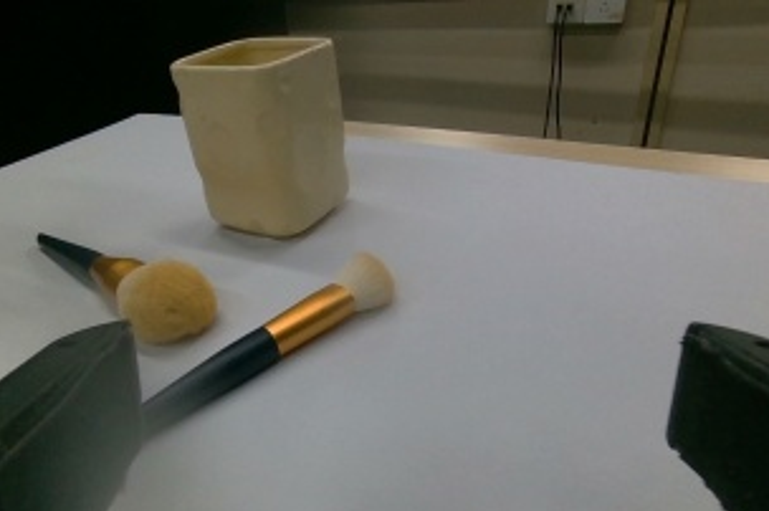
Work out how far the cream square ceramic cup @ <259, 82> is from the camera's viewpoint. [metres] Around 0.297 m.
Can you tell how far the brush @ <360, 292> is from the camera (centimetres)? Around 27.4 cm.
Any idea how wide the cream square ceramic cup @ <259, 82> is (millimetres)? Around 96 mm.
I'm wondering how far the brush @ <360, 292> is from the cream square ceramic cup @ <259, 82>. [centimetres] Around 12.9 cm.
